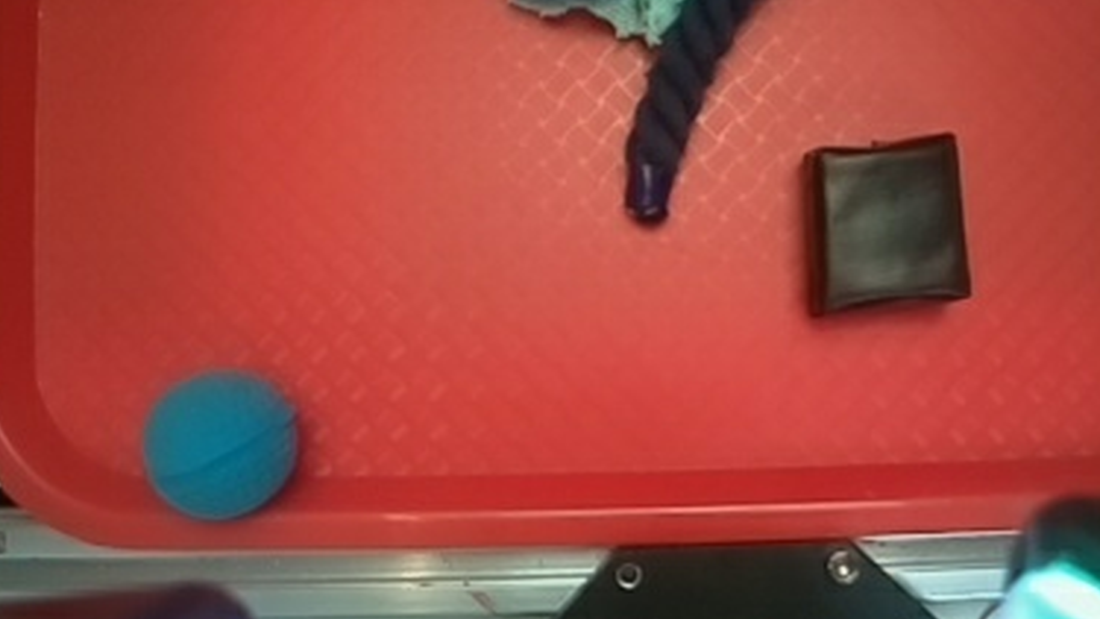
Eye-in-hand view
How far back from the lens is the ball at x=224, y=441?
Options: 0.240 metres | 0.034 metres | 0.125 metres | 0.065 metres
0.240 metres
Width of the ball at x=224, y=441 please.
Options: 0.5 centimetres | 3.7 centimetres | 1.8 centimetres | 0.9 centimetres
3.7 centimetres
